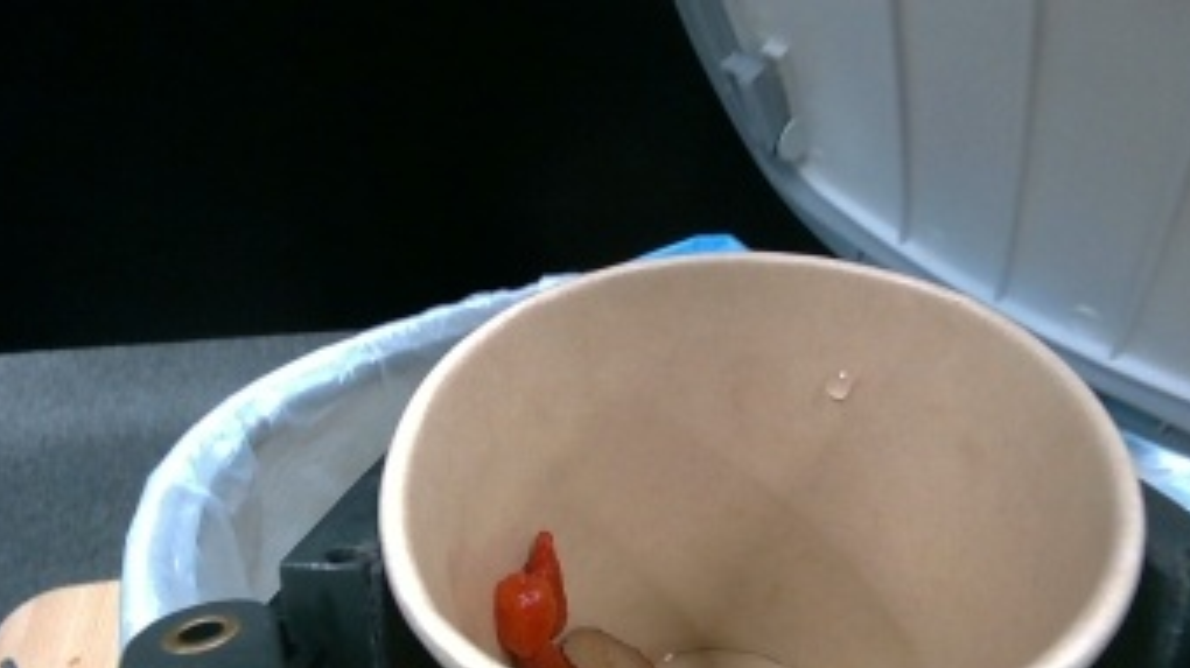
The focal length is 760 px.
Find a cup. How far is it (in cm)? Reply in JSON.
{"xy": [813, 463], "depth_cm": 12.7}
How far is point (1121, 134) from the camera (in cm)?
13.9
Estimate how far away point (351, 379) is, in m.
0.19
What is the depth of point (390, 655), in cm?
7.2
